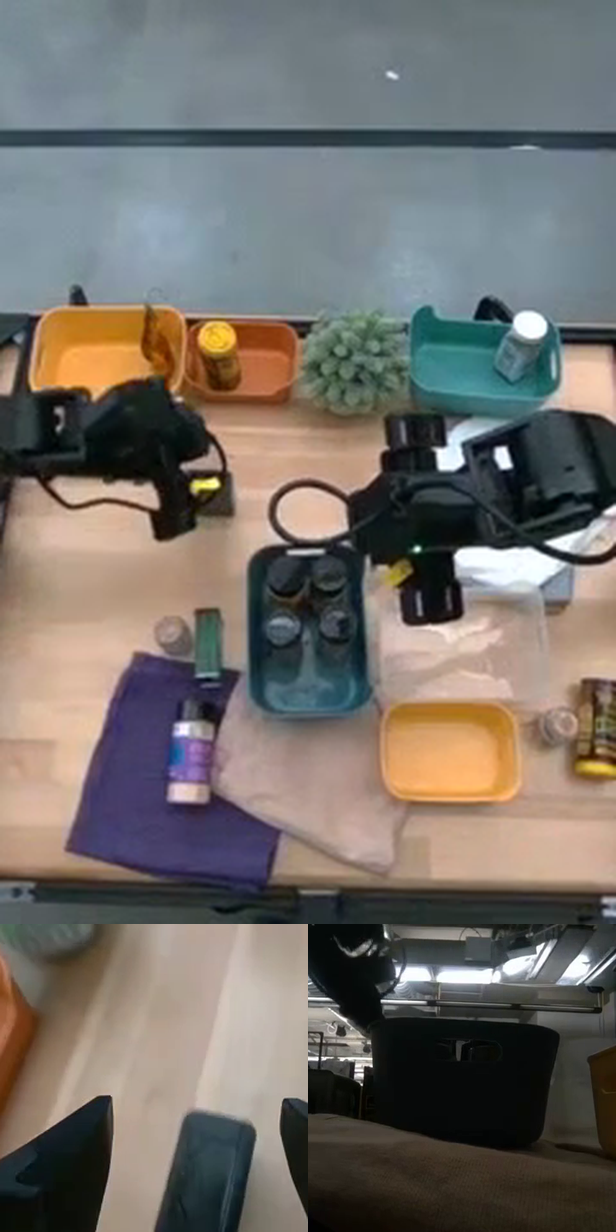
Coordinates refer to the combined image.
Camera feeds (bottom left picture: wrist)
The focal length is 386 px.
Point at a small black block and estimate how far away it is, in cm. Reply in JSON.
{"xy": [207, 1182], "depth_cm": 15.3}
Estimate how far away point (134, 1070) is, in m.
0.271
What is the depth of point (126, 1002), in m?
0.294
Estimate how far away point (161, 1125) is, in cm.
25.3
